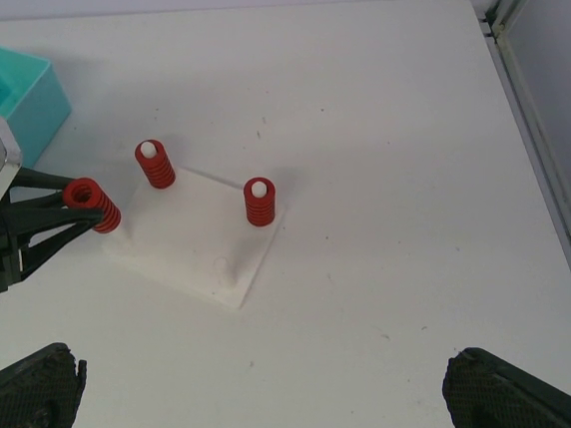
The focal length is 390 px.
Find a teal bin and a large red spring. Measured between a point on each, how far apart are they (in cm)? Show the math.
Teal bin: at (10, 84), depth: about 50.0 cm
Large red spring: at (259, 189), depth: about 36.8 cm
Difference in the image plane: about 35.5 cm
Depth difference = 50.0 - 36.8 = 13.2 cm
Total distance = sqrt(difference in the image plane^2 + depth difference^2) = sqrt(35.5^2 + 13.2^2) = 37.9 cm
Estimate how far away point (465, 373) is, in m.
0.086
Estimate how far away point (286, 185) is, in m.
0.448
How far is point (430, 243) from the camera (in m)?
0.414
